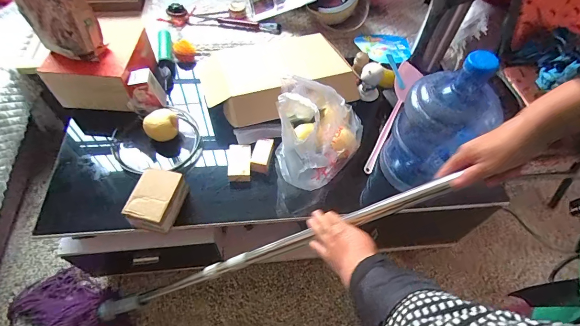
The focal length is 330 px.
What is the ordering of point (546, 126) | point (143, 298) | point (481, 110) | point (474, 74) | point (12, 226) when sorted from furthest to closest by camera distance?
1. point (12, 226)
2. point (143, 298)
3. point (481, 110)
4. point (474, 74)
5. point (546, 126)

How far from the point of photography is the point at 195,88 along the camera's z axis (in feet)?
3.762

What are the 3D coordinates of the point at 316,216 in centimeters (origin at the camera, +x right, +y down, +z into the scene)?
(4.6, 9.6, 59.0)

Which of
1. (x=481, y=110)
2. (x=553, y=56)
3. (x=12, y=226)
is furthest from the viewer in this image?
(x=12, y=226)

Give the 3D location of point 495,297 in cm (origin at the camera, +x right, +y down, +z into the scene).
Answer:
(71.5, 46.8, 115.7)

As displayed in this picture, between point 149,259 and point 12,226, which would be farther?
point 12,226

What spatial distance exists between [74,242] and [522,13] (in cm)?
147.0

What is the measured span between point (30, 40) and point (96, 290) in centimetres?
98.2

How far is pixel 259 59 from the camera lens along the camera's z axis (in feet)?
3.962

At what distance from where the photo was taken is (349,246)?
19.37 inches

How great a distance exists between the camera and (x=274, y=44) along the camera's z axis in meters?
1.208

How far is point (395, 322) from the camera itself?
0.292m

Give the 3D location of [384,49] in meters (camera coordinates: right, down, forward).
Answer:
(0.316, -0.378, 1.108)

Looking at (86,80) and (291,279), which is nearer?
(86,80)

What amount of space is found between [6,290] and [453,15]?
1645 mm

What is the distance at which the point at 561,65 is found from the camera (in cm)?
98.0

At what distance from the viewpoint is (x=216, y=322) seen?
1.041 metres

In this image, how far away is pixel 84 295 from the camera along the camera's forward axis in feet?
3.485

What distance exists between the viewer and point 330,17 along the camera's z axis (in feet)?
3.903

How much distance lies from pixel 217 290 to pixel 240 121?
58.4 centimetres

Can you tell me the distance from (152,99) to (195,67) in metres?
0.256

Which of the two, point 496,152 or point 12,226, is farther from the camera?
point 12,226

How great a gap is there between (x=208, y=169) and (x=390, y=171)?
0.491m
